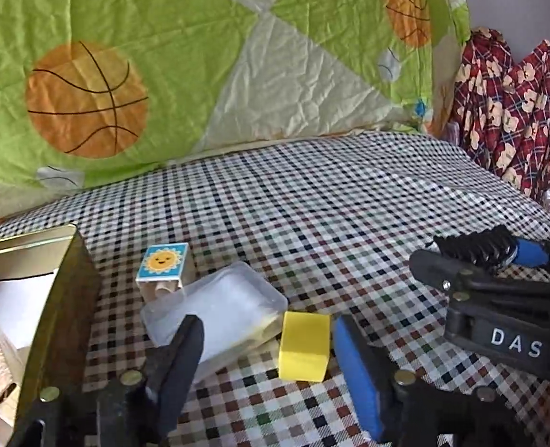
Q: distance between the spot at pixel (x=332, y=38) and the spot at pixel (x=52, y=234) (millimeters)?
approximately 443 mm
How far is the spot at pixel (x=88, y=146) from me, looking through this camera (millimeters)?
approximately 298 mm
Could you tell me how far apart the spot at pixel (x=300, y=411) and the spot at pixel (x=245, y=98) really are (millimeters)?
approximately 367 mm
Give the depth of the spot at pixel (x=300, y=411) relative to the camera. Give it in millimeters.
approximately 128 mm
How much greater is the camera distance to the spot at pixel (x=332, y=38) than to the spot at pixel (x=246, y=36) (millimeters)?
approximately 53 mm
